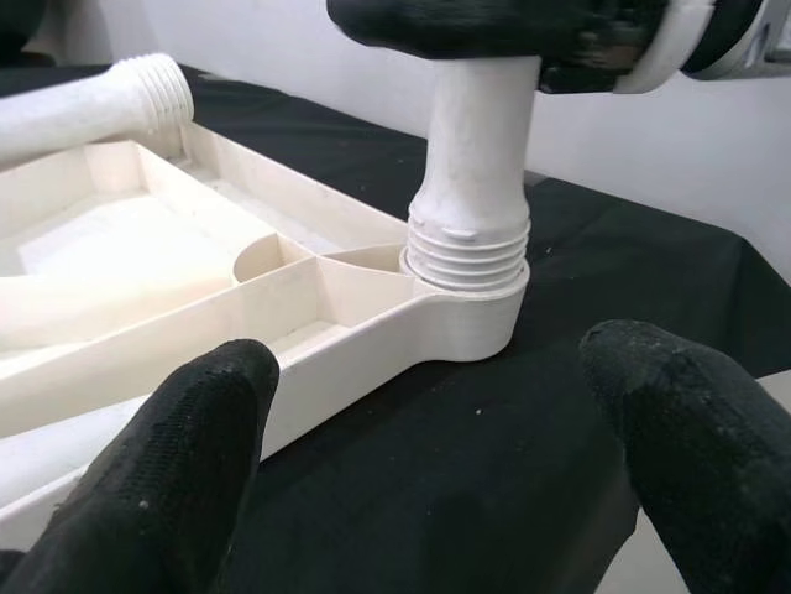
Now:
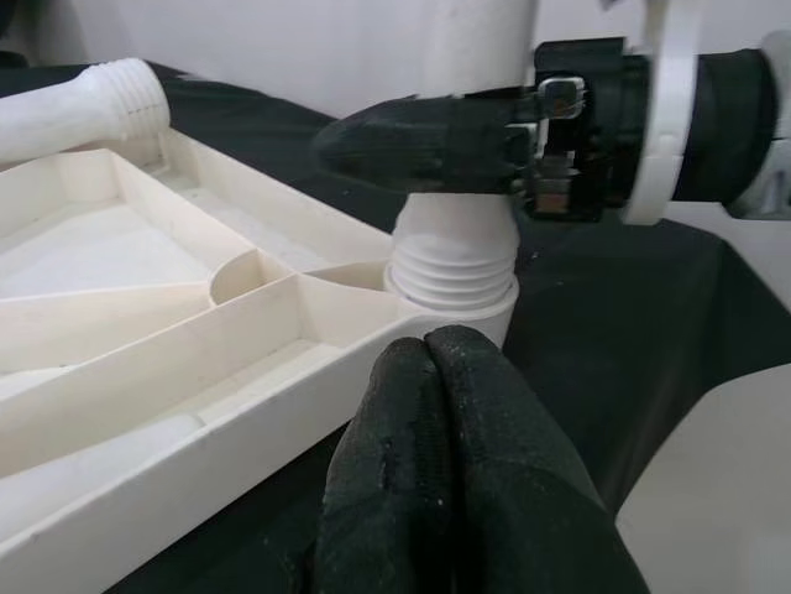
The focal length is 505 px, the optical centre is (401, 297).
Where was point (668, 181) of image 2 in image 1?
moved
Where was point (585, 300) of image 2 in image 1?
[596, 289]
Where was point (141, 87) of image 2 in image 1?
[168, 81]
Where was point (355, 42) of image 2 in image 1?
hidden
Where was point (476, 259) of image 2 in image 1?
[489, 241]
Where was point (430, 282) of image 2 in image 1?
[444, 263]
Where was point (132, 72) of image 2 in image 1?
[160, 67]
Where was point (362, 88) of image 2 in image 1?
[379, 86]
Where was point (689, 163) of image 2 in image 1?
moved
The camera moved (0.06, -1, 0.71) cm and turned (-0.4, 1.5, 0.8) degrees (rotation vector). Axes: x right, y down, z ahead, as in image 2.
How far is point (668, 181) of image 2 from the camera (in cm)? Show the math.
Same point in image 1: it moved, so can't triangulate
Estimated depth: about 14.9 cm
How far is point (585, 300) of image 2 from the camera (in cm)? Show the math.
Same point in image 1: (596, 289)
Lens distortion: small
Without the rotation = (596, 289) rotated by (0.4, -1.5, -0.8) degrees = (581, 283)
Shift in y = 283 - 300 = -17 px
Pixels from centre = 283 - 297 = -14 px
Depth = (focal length * move down - pixels from centre * move ahead) / shift = (505 * (-1) - (-14) * 0.71) / (-17) = (-505 - (-9.94)) / (-17) = -495.06 / (-17) = 29.1 cm
